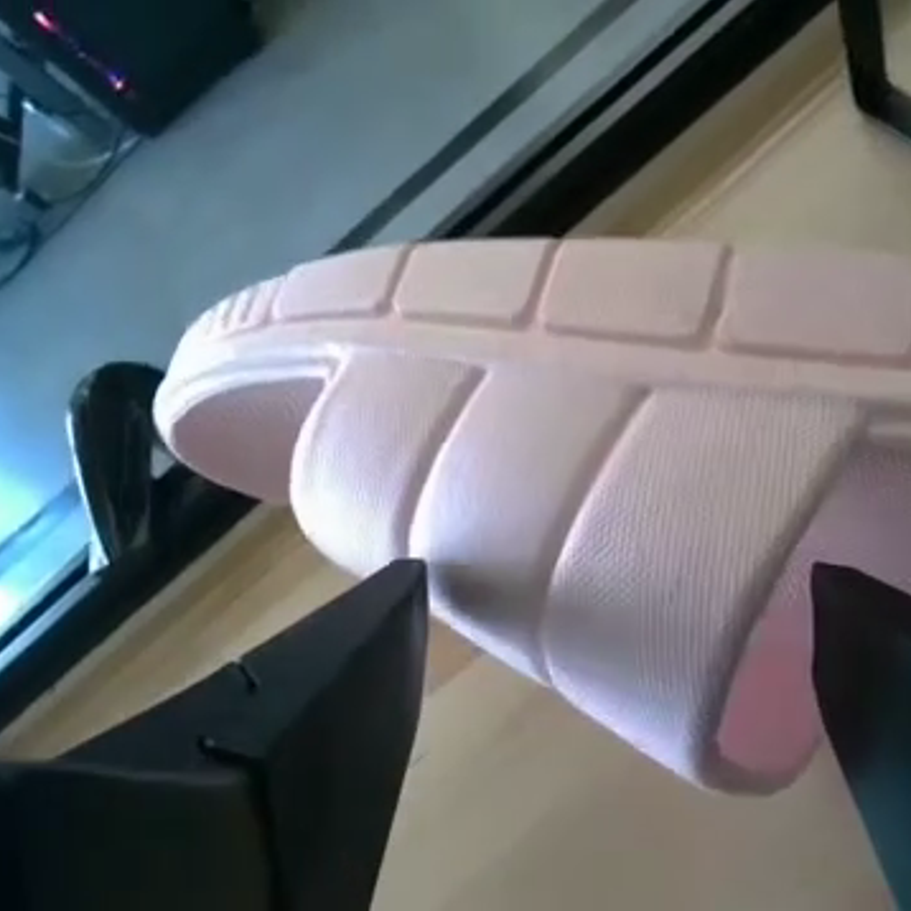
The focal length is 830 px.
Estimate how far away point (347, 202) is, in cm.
171.3
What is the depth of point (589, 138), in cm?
24.2
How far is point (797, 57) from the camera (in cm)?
24.5
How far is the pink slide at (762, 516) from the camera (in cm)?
10.6
